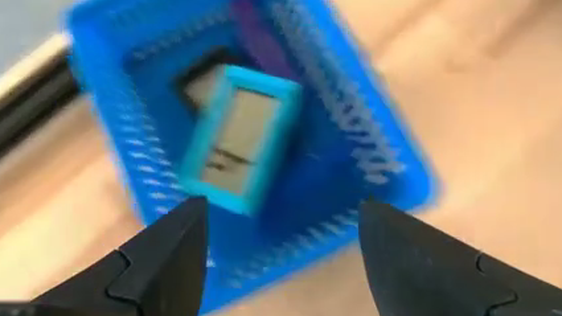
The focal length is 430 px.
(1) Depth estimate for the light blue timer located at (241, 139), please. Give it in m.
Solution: Maybe 0.190 m.
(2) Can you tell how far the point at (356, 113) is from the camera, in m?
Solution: About 0.201 m from the camera.
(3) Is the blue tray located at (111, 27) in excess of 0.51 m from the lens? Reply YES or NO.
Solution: NO
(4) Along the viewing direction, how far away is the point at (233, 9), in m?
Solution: The depth is 0.218 m.
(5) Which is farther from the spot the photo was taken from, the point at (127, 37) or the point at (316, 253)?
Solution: Probably the point at (127, 37).
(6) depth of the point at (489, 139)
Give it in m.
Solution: I'd say 0.234 m.
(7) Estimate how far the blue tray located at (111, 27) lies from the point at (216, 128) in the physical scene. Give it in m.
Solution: Just about 0.081 m.
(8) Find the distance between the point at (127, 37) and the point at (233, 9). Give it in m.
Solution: 0.059 m or so.
